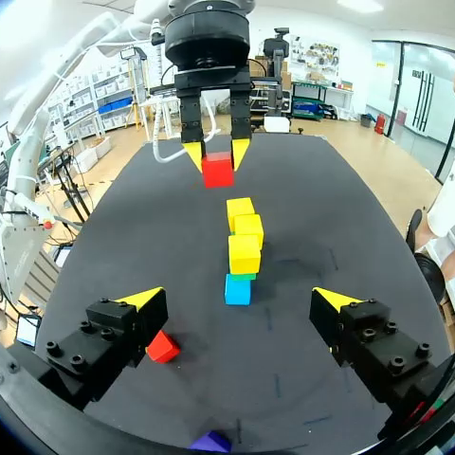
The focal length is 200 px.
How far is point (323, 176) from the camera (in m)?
0.465
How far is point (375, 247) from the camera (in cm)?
30.3
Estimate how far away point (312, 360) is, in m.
0.184
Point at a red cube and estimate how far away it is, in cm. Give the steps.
Pixel: (217, 165)
Opposite edges: (202, 171), (232, 168)
Apparent span = sqrt((232 - 202)^2 + (171 - 168)^2) = 30 px
Physical span: about 3.2 cm
Depth = focal length * physical span / apparent span = 200 * 3.2 / 30 = 21.3 cm
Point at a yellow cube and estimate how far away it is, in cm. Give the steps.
Pixel: (245, 253)
Opposite edges: (244, 235), (244, 273)
Apparent span = 273 - 235 = 38 px
Physical span: about 3.9 cm
Depth = focal length * physical span / apparent span = 200 * 3.9 / 38 = 20.5 cm
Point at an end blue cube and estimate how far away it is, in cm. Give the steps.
Pixel: (236, 289)
Opposite edges: (224, 289), (250, 290)
Apparent span = sqrt((250 - 224)^2 + (290 - 289)^2) = 26 px
Physical span: about 3.0 cm
Depth = focal length * physical span / apparent span = 200 * 3.0 / 26 = 23.1 cm
